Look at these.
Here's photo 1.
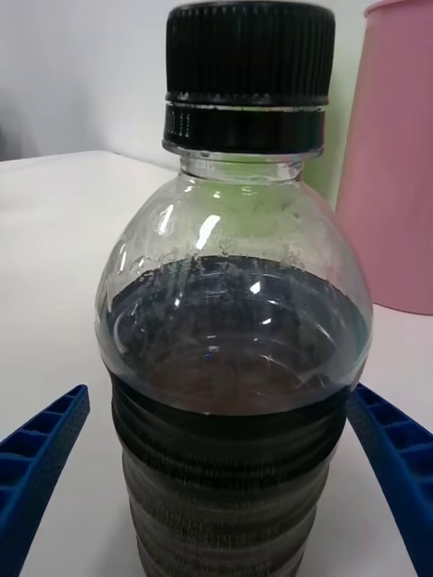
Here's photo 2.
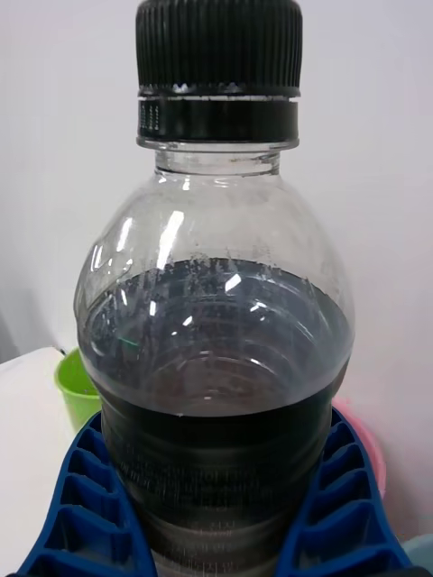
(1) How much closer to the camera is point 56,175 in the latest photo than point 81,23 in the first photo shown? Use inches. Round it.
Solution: 7 inches
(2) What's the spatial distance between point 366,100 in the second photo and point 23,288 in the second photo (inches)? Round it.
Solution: 40 inches
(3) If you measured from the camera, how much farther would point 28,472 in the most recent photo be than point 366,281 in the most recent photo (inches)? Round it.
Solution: 11 inches
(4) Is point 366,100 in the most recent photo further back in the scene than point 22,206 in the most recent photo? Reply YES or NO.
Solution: NO
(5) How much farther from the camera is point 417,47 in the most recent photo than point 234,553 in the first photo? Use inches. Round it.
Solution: 5 inches
